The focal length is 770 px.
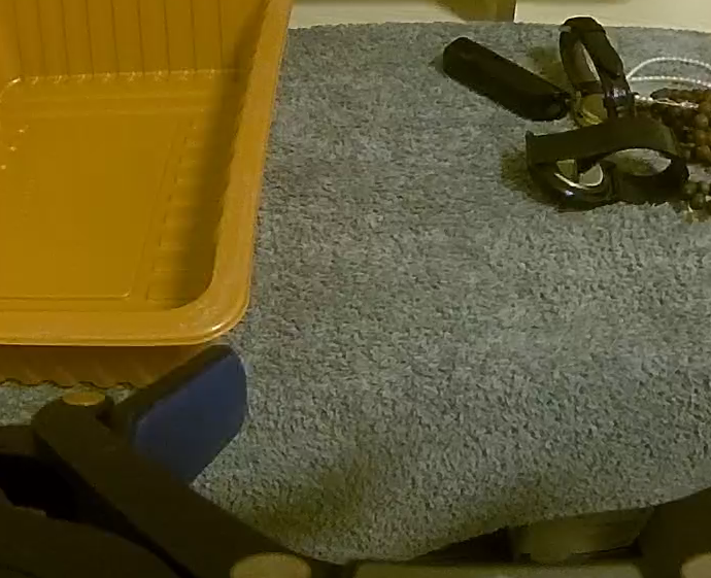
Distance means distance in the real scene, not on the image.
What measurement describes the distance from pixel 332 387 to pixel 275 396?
22mm

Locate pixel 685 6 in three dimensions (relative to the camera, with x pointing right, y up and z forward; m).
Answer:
(0.242, 0.207, 0.502)

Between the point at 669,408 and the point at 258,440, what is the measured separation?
15.6cm

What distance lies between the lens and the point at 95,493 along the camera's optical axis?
76 mm

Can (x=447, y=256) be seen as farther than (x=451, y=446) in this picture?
Yes

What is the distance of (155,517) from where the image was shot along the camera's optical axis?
0.233 feet

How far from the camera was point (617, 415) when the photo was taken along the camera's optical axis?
27.8 centimetres

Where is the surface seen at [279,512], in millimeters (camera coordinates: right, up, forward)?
(-28, -79, 262)

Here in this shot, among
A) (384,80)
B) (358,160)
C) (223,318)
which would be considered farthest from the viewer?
(384,80)

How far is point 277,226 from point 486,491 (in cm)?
15.6

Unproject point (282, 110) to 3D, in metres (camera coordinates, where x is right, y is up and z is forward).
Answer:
(-0.041, 0.095, 0.408)

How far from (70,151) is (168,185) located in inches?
2.78

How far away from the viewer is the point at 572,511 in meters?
0.256

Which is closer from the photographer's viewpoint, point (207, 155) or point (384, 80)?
point (207, 155)

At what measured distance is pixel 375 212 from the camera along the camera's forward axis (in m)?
0.354

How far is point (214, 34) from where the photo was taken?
42.3 centimetres

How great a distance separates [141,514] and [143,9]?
15.72 inches

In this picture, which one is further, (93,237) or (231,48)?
(231,48)

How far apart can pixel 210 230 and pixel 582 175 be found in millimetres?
180

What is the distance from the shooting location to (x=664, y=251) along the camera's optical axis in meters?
0.330

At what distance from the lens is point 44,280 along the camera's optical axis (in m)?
0.338

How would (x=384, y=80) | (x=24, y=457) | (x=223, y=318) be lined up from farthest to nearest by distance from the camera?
1. (x=384, y=80)
2. (x=223, y=318)
3. (x=24, y=457)

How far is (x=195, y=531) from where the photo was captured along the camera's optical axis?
0.069 m
